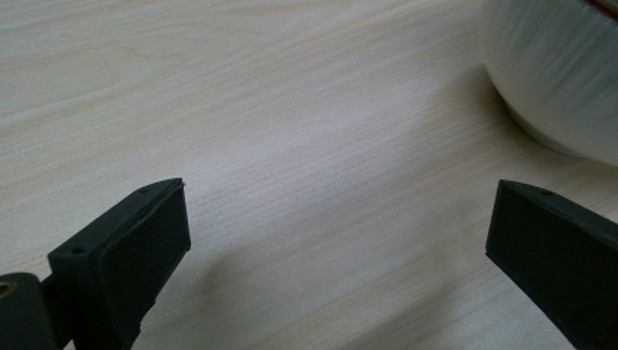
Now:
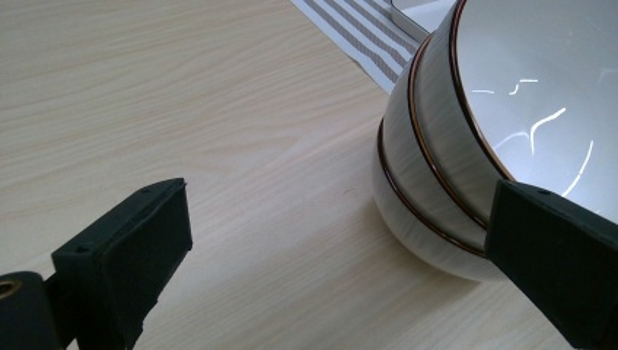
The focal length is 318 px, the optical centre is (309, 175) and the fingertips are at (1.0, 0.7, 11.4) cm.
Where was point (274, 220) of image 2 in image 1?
[321, 95]
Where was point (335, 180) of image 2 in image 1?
[408, 51]
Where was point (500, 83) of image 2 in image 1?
out of view
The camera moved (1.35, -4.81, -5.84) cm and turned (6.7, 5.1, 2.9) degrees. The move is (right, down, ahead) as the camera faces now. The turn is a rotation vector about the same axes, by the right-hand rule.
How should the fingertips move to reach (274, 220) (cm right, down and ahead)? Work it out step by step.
Same point in image 1: (321, 95)
Lens distortion: small
Without the rotation = (321, 95) rotated by (-6.7, -5.1, -2.9) degrees = (290, 134)
Parallax in y = 134 − 220 = -86 px
Pixels from centre = 134 − 175 = -41 px
Depth = (focal length × move down − pixels from centre × move ahead) / parallax = (318 × (-4.81) − (-41) × (-5.84)) / (-86) = (-1529.58 − 239.44) / (-86) = -1769.02 / (-86) = 20.6 cm
Right of the camera = (x − centre x) × depth / focal length = (274 − 309) × 20.6 / 318 = -2.3 cm
Down from the camera = (y − centre y) × depth / focal length = (220 − 175) × 20.6 / 318 = 2.9 cm
From the fingertips = (right, down, depth) − fingertips = (-2.3, 2.9, 20.6) − (1.0, 0.7, 11.4) = (-3.3, 2.2, 9.2) cm
Would the fingertips close on that exact spot? no
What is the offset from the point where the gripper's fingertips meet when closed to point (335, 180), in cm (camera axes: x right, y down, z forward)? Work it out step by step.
Same point in image 1: (408, 51)
Lens distortion: small
Without the rotation = (408, 51) rotated by (-6.7, -5.1, -2.9) degrees = (370, 91)
Parallax in y = 91 − 180 = -89 px
Pixels from centre = 91 − 175 = -84 px
Depth = (focal length × move down − pixels from centre × move ahead) / parallax = (318 × (-4.81) − (-84) × (-5.84)) / (-89) = (-1529.58 − 490.56) / (-89) = -2020.14 / (-89) = 22.7 cm
Right of the camera = (x − centre x) × depth / focal length = (335 − 309) × 22.7 / 318 = 1.9 cm
Down from the camera = (y − centre y) × depth / focal length = (180 − 175) × 22.7 / 318 = 0.4 cm
From the fingertips = (right, down, depth) − fingertips = (1.9, 0.4, 22.7) − (1.0, 0.7, 11.4) = (0.9, -0.3, 11.3) cm
Would the fingertips close on that exact spot? no
